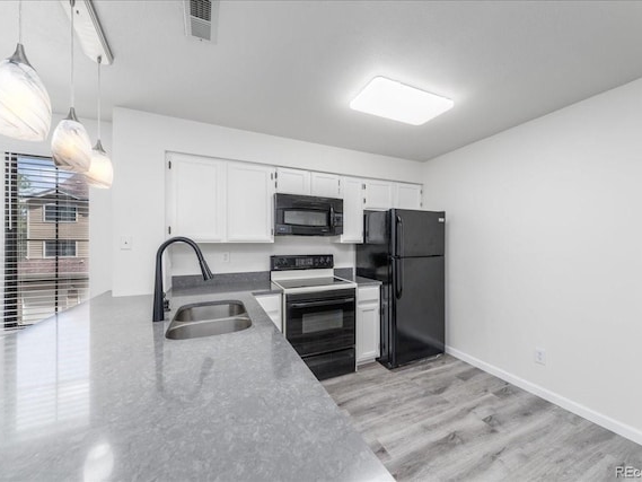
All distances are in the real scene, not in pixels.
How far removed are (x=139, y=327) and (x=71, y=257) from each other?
5.65 feet

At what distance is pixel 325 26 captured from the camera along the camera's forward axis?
1348 millimetres

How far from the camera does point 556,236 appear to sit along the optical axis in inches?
84.2

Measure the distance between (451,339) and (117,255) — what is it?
341cm

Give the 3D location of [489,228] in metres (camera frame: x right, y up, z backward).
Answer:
(1.71, 0.13, -2.69)

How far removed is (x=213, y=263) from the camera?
268 centimetres

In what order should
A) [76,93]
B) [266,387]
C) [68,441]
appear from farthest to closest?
[76,93], [266,387], [68,441]

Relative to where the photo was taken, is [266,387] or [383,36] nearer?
[266,387]

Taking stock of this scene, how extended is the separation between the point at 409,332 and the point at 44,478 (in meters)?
2.75

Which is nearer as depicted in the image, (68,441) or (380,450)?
(68,441)

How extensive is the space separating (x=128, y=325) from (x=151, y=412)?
88 centimetres

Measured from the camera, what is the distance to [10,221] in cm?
223

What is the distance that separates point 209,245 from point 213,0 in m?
1.93

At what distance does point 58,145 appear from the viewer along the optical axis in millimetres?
1095

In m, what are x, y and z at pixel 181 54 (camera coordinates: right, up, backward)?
(-0.81, 1.08, -1.59)

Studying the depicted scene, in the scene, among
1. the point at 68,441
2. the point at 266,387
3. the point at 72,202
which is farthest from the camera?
the point at 72,202

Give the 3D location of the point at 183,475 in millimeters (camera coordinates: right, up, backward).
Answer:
(-225, -386, -452)

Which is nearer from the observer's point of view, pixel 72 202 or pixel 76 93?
pixel 76 93

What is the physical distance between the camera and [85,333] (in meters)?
1.22

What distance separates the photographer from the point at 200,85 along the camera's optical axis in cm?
189

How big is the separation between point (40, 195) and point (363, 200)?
296 centimetres

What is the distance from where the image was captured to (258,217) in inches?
106

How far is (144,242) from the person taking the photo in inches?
89.4
